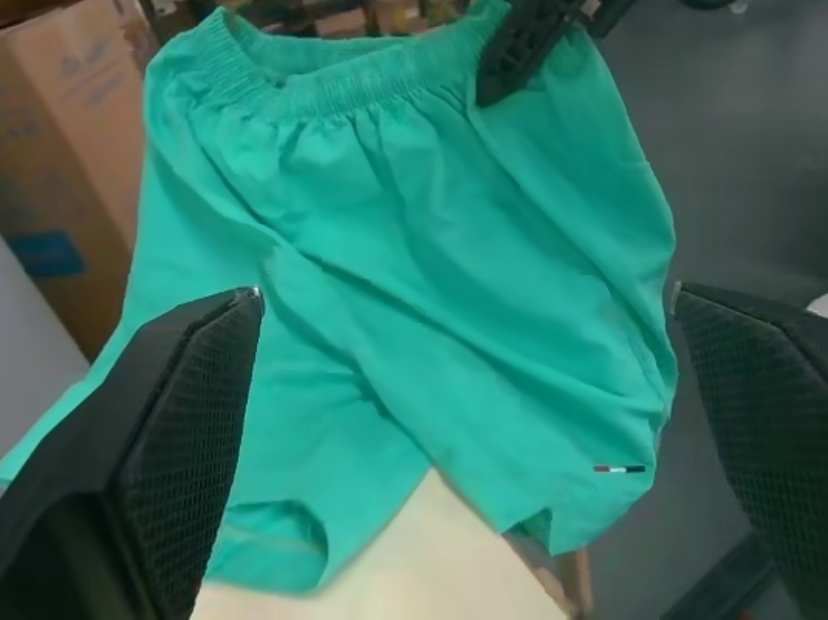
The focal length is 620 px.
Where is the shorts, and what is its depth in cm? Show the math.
Pixel: (421, 266)
Edge pixels: (140, 205), (670, 408)
Size in the image = sqrt((670 - 140)**2 + (408 - 205)**2) = 568 px
True size ~ 34.8 cm
Depth = focal length * true size / size in the image = 620 * 34.8 / 568 = 38.0 cm
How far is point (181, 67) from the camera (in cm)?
38.3
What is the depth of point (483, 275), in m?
0.365
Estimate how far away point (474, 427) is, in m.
0.331
